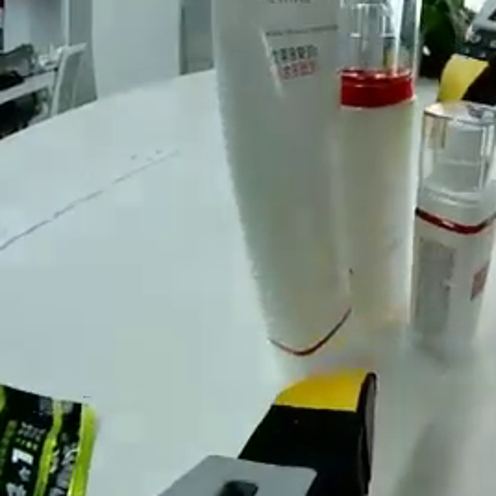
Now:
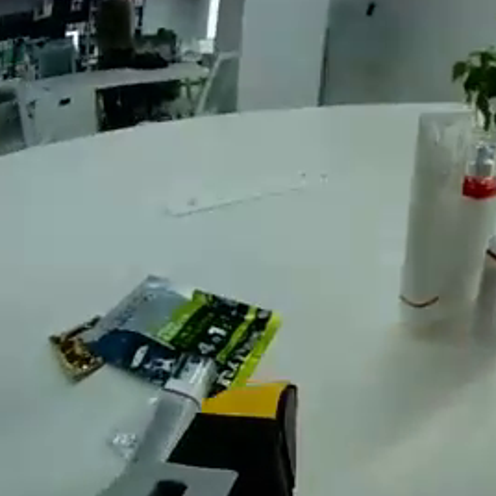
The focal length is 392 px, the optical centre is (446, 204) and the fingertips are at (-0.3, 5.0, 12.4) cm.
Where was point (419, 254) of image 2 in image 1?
[279, 255]
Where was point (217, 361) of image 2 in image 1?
out of view
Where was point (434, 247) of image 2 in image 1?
[303, 236]
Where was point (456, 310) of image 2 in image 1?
[377, 328]
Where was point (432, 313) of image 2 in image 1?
[336, 353]
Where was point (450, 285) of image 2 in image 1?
[359, 289]
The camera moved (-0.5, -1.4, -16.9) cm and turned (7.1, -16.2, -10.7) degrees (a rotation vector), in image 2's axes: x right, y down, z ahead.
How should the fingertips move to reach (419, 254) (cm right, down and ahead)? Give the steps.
Match in image 1: (279, 255)
Lens distortion: too large to triangulate
Depth ~ 30.0 cm
Right of the camera = (x - centre x) * depth / focal length = (419 - 446) * 30.0 / 392 = -2.1 cm
Down from the camera = (y - centre y) * depth / focal length = (254 - 204) * 30.0 / 392 = 3.8 cm
From the fingertips = (right, down, depth) - fingertips = (-2.1, 3.8, 30.0) - (-0.3, 5.0, 12.4) = (-1.8, -1.2, 17.6) cm
Between the fingers? no
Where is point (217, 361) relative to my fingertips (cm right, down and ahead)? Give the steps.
Match in image 1: out of view, so can't triangulate
Depth ~ 24.7 cm
Right of the camera ~ -17.7 cm
Down from the camera ~ 12.1 cm
From the fingertips = (right, down, depth) - fingertips = (-17.7, 12.1, 24.7) - (-0.3, 5.0, 12.4) = (-17.4, 7.1, 12.3) cm
Between the fingers? no
